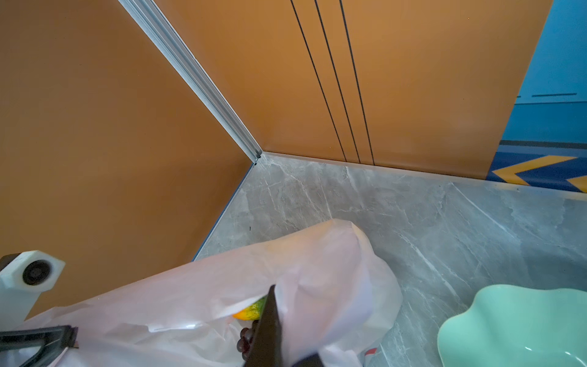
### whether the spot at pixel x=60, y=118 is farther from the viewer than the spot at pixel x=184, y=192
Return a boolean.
False

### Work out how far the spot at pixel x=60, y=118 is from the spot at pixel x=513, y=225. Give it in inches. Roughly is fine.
32 inches

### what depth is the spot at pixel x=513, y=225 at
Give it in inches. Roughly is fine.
13 inches

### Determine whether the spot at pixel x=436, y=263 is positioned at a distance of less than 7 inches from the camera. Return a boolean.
False

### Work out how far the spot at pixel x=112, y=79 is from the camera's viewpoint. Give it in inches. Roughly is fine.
17 inches

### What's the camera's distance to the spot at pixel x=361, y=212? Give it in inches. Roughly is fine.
17 inches

